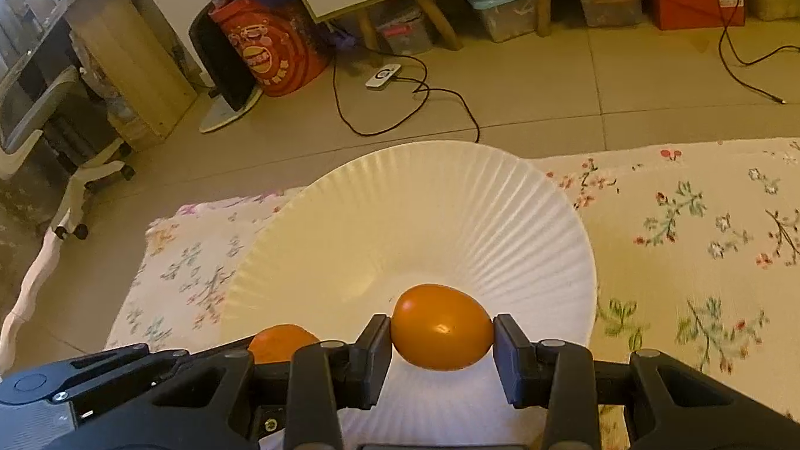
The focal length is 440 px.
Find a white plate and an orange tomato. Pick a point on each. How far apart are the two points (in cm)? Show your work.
White plate: pixel (466, 216), depth: about 25.1 cm
Orange tomato: pixel (440, 328), depth: about 13.5 cm
Difference across the image: about 4.0 cm
Depth difference = 25.1 - 13.5 = 11.6 cm
Distance = sqrt(difference across the image^2 + depth difference^2) = sqrt(4.0^2 + 11.6^2) = 12.3 cm
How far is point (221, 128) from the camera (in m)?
1.293
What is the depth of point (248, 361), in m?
0.086
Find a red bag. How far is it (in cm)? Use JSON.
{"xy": [277, 41], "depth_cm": 111.2}
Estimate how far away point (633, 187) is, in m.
0.246
